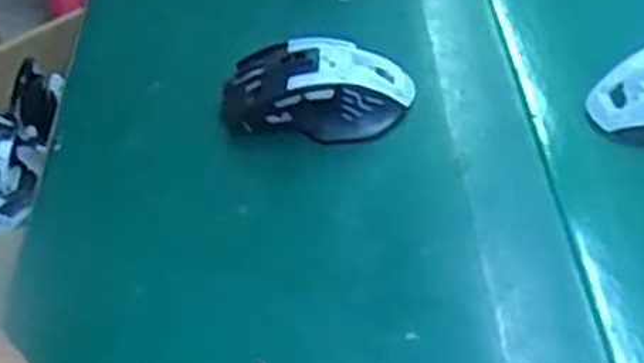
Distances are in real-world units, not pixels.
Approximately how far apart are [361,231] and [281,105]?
100 mm

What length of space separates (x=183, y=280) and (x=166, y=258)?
0.02 metres

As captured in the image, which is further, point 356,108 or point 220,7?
point 220,7

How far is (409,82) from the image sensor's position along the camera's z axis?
0.55 m

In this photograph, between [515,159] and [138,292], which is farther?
[515,159]

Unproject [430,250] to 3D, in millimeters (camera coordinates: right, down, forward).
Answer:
(57, 36, 464)

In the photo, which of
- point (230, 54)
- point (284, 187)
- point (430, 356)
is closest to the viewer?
point (430, 356)

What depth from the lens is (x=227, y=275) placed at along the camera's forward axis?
47.0 centimetres

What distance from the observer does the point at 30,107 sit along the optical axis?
1.10m

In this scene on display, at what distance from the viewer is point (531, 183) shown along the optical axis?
1.677 feet

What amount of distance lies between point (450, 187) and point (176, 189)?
16.0 cm

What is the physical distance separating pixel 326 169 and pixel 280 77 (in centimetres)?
6.6

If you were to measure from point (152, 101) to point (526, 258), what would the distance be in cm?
26.4

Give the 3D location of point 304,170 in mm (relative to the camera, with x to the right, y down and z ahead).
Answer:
(-10, -6, 524)

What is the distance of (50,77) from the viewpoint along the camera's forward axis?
107.4 centimetres

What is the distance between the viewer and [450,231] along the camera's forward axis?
1.549ft

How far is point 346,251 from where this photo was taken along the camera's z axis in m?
0.47

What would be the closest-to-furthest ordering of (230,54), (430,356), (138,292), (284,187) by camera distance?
(430,356)
(138,292)
(284,187)
(230,54)

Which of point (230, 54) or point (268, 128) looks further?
point (230, 54)

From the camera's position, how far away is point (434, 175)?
512mm

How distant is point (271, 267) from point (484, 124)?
175 millimetres

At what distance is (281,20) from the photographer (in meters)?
0.64

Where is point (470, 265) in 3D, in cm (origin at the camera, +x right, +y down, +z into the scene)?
(7.7, 4.4, 45.3)
